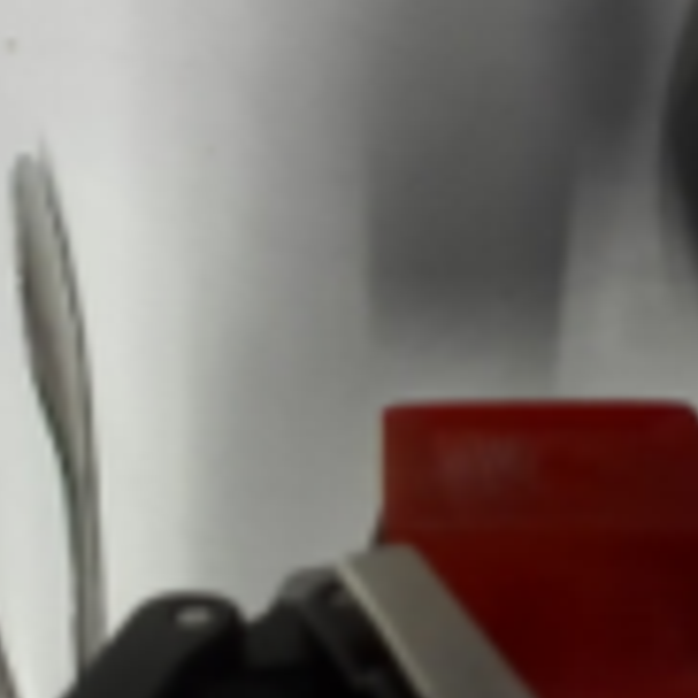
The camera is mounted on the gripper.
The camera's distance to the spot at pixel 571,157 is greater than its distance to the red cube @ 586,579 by 15.6 centimeters.
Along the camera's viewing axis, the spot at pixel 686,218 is 27.6 centimeters out.
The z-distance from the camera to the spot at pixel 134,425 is 29.2 centimeters.
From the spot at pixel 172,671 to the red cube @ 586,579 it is 5.3 centimeters.
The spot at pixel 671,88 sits 26.8 centimeters from the camera.
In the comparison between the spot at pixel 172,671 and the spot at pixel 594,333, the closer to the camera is the spot at pixel 172,671.
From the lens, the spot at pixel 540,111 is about 27.1 centimeters away.
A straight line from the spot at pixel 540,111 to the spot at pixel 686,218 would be 5.4 centimeters long.
